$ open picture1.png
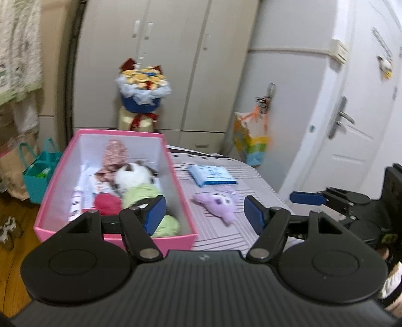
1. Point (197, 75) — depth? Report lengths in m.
1.081 m
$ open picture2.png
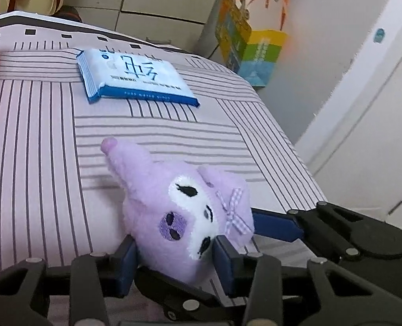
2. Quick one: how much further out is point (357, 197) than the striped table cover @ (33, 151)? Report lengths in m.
0.822 m
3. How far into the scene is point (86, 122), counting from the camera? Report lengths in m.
0.242 m
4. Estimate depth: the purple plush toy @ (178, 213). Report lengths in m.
0.149 m
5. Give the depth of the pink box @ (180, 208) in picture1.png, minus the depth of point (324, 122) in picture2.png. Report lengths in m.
-0.396 m
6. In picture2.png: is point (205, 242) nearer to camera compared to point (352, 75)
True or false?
true
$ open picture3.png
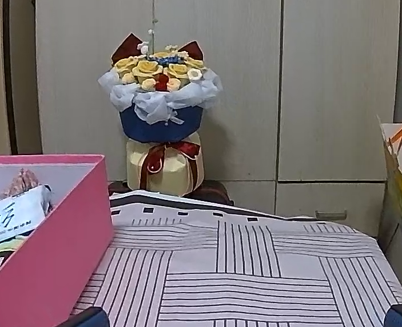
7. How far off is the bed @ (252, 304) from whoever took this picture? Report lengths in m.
0.409 m
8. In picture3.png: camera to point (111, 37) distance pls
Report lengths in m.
1.142 m
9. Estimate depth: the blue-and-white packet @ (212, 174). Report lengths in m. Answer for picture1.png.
0.504 m
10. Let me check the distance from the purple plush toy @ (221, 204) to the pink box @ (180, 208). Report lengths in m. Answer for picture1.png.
0.150 m
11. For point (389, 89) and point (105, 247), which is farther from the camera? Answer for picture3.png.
point (389, 89)
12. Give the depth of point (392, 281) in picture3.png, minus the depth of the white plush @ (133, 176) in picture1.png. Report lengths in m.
0.107 m
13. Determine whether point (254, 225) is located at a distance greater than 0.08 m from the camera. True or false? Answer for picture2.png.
true
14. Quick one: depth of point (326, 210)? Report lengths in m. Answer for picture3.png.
1.265 m
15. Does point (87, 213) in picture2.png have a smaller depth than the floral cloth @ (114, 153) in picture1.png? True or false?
true
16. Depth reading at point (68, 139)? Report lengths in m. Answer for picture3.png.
1.220 m
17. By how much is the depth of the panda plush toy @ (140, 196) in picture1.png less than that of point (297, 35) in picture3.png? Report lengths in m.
0.835 m
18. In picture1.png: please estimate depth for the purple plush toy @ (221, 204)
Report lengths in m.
0.397 m
